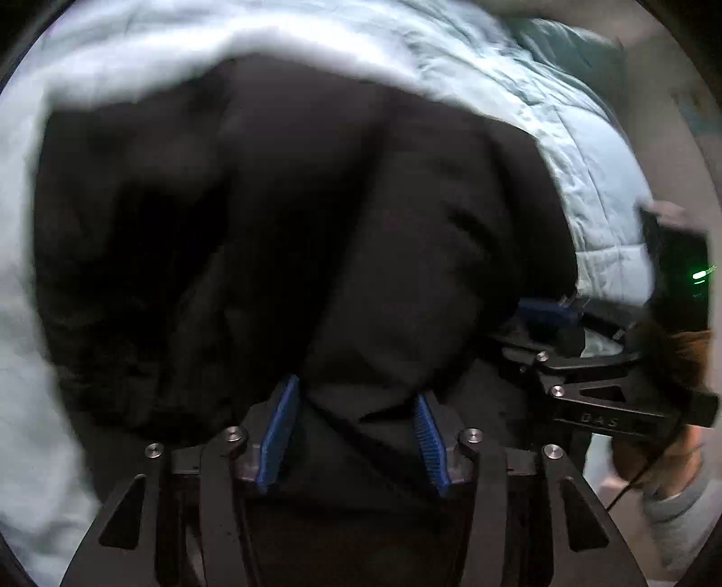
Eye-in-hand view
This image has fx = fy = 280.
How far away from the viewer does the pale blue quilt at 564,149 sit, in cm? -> The camera is 35.2 centimetres from the pale blue quilt at 564,149.
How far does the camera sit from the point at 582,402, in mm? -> Somewhere near 82 millimetres.
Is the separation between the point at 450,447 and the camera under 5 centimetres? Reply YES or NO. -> NO
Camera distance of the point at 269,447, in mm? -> It's 74 millimetres away.
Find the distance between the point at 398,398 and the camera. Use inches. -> That's 4.0 inches.
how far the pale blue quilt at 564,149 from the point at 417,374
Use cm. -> That's roughly 55.4 centimetres.
